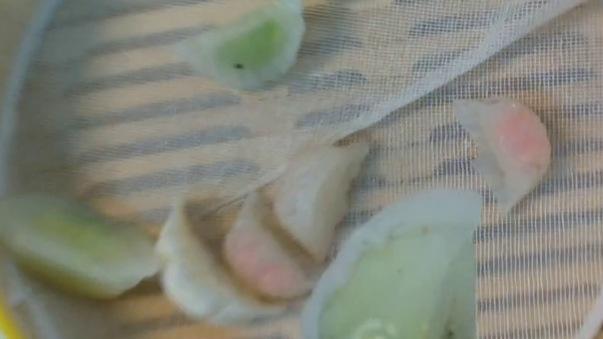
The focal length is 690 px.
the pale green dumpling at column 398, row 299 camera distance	10.7 cm
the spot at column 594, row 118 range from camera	24.8 cm
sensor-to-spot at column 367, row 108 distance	25.9 cm
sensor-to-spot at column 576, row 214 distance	24.8 cm
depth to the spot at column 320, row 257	25.6 cm
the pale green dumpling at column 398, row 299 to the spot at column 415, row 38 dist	16.9 cm
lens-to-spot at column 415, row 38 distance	25.9 cm
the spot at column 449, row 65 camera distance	25.3 cm
